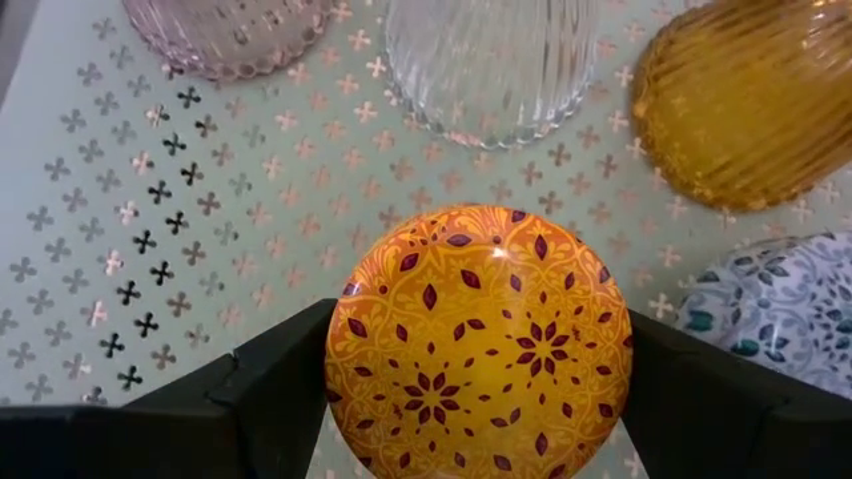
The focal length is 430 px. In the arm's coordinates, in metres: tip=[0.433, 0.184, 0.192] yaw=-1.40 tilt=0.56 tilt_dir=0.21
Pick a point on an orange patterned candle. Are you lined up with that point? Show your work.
Orange patterned candle: pixel (481, 338)
Going straight down, the gripper lands at: (469, 316)
Offset right in the picture: about 0.000 m
Offset up in the picture: about -0.005 m
Picture right, in the arm's axes = (cos(yaw), sin(yaw)) = (cos(-1.40), sin(-1.40)) = (0.170, -0.985)
Picture up, in the arm's axes = (-sin(yaw), cos(yaw)) = (0.985, 0.170)
Move = offset right * picture right + offset up * picture up = 0.000 * (0.170, -0.985) + (-0.005) * (0.985, 0.170) = (-0.005, -0.001) m
Target = tip + move = (0.433, 0.184) + (-0.005, -0.001) = (0.428, 0.183) m
Length of the move = sqrt((-0.005)^2 + (-0.001)^2) = 0.005 m
Lined up (within 0.02 m)? 0.005 < 0.02, so yes
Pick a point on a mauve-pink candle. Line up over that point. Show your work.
Mauve-pink candle: pixel (228, 31)
Going straight down, the gripper lands at: (469, 316)
Offset right in the picture: about -0.072 m
Offset up in the picture: about 0.085 m
Picture right, in the arm's axes = (cos(yaw), sin(yaw)) = (cos(-1.40), sin(-1.40)) = (0.170, -0.985)
Picture up, in the arm's axes = (-sin(yaw), cos(yaw)) = (0.985, 0.170)
Move = offset right * picture right + offset up * picture up = -0.072 * (0.170, -0.985) + 0.085 * (0.985, 0.170) = (0.071, 0.085) m
Target = tip + move = (0.433, 0.184) + (0.071, 0.085) = (0.504, 0.269) m
Length of the move = sqrt(0.071^2 + 0.085^2) = 0.111 m
Already lined up (within 0.02 m)? 0.111 >= 0.02, so no
